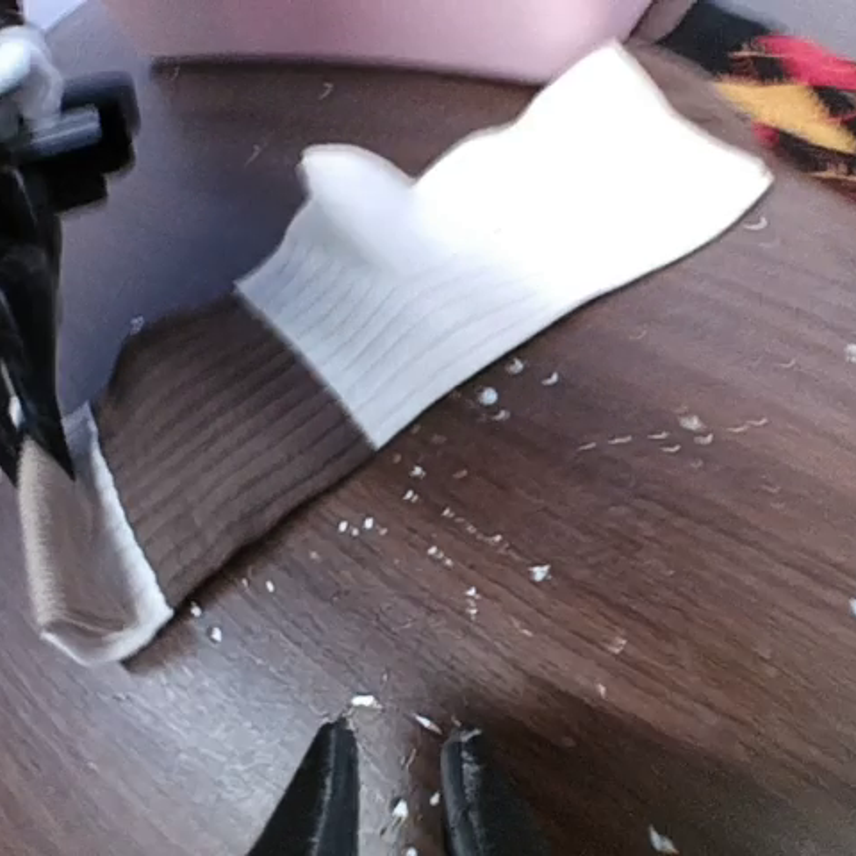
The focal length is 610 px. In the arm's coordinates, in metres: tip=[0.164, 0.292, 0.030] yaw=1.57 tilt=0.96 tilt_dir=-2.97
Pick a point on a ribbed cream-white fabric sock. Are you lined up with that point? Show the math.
Ribbed cream-white fabric sock: pixel (402, 284)
Spot straight below the gripper: (426, 746)
Error right in the image ≈ 0.000 m
Error up in the image ≈ 0.115 m
Image right, in the arm's axes = (cos(yaw), sin(yaw)) = (cos(1.57), sin(1.57)) = (0.001, 1.000)
Image up, in the arm's axes = (-sin(yaw), cos(yaw)) = (-1.000, 0.001)
Move = error right * image right + error up * image up = 0.000 * (0.001, 1.000) + 0.115 * (-1.000, 0.001) = (-0.115, 0.000) m
New position = tip + move = (0.164, 0.292) + (-0.115, 0.000) = (0.049, 0.292) m
Distance to move = sqrt((-0.115)^2 + 0.000^2) = 0.115 m
Lined up (within 0.02 m)? 0.115 >= 0.02, so no
